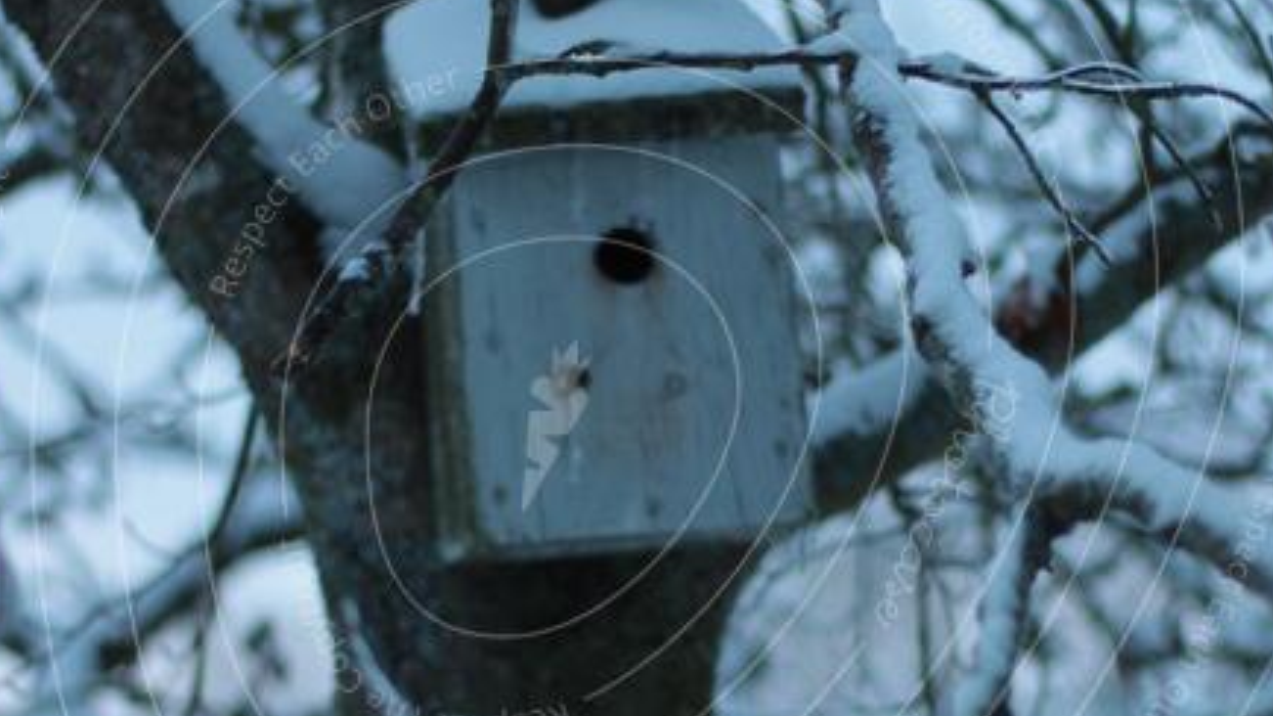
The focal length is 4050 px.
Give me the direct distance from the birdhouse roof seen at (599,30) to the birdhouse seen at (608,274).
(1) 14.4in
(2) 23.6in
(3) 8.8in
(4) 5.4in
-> 4
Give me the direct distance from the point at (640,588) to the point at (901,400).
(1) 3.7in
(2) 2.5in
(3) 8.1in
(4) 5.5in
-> 3
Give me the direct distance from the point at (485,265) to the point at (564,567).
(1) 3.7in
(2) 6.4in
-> 2
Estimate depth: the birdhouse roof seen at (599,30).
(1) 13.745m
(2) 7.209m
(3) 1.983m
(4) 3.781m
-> 3
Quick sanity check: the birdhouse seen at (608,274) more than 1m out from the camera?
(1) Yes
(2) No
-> 1
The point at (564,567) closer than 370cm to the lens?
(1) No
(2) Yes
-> 2
